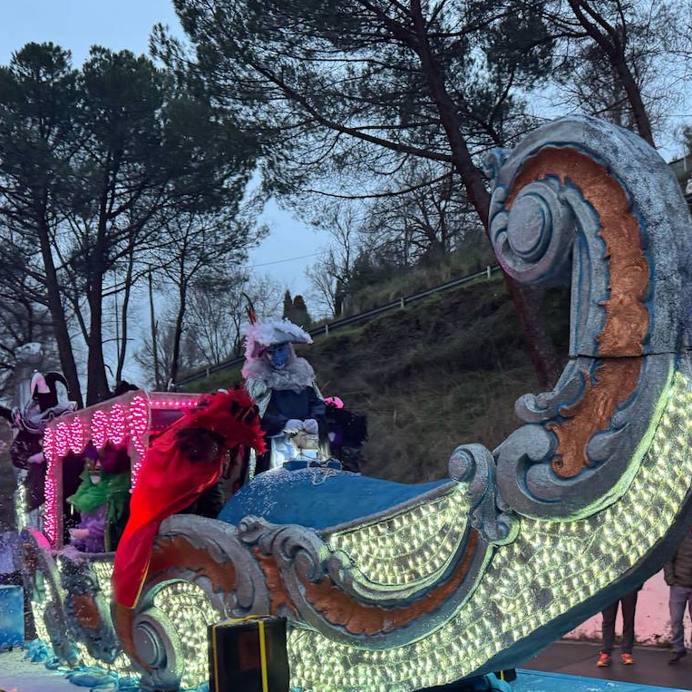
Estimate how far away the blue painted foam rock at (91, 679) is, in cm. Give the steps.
Edge pixels: (66, 677), (117, 678)
Physical span ≈ 30.4 cm
Span in pixels = √((117 − 66)² + (678 − 677)²) = 51 px
Focal length ≈ 960 px
Distance = focal length × physical span ÷ span in pixels = 960 × 30.4 ÷ 51 = 572.2 cm
